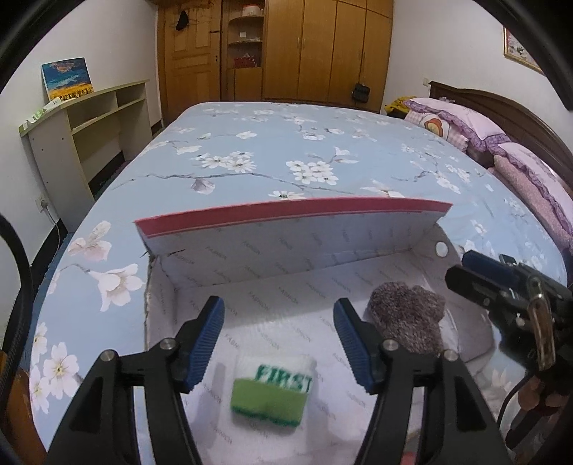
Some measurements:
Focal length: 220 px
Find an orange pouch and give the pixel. Orange pouch not found.
I'd like the distance from the camera to the brown knitted sock roll. Measure in millimetres. Just the number. 143
Check whether the camera can see a blue flowered bedspread. Yes.
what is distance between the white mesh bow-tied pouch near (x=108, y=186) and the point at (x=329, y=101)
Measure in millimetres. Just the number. White mesh bow-tied pouch not found.
